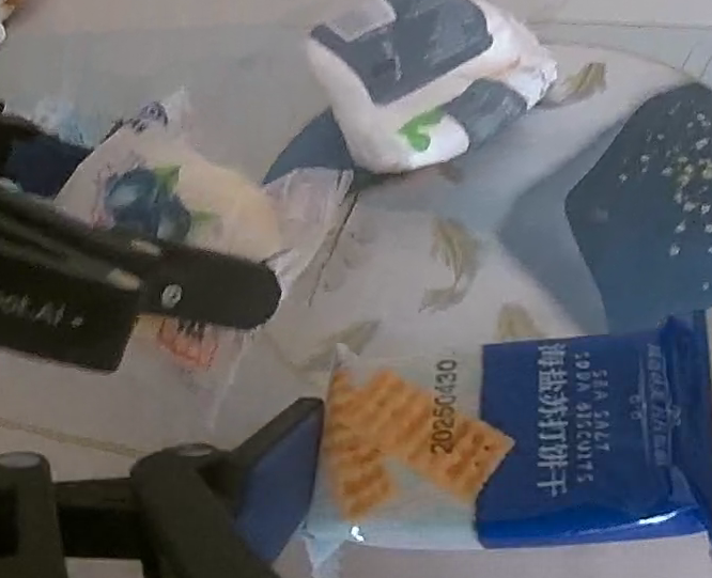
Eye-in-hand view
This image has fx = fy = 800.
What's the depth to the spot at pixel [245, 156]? 40.1 centimeters
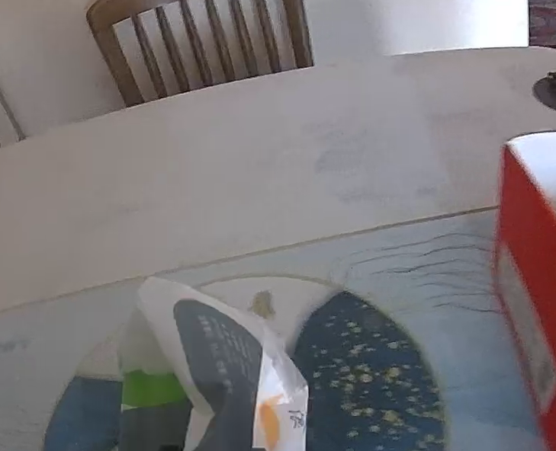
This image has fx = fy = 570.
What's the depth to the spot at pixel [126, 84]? 122.8 centimeters
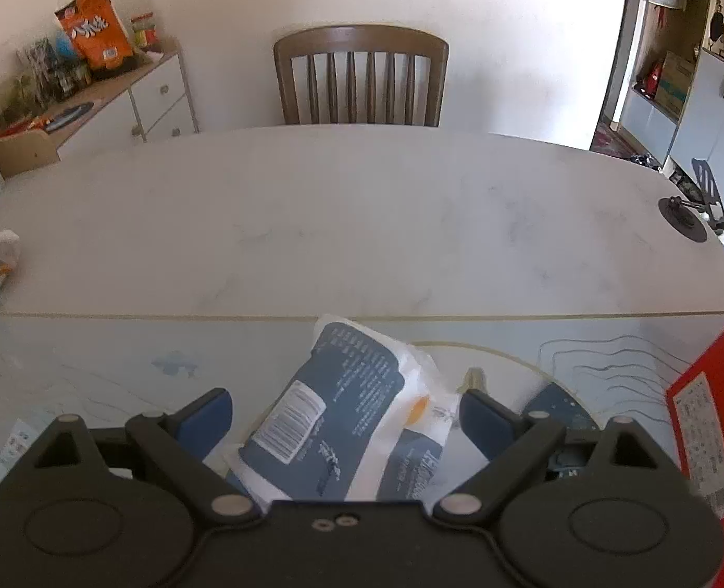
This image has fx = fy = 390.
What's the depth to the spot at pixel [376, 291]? 28.2 centimeters
